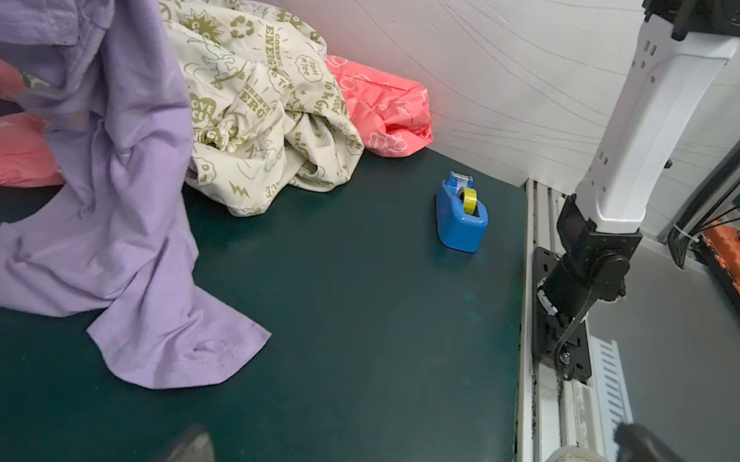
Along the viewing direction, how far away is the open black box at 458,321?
I don't see the open black box anywhere in the frame.
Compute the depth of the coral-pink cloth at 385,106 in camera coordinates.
0.714 m
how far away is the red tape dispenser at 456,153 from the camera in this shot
No red tape dispenser in view, so I can't say.
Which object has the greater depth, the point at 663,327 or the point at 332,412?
the point at 663,327
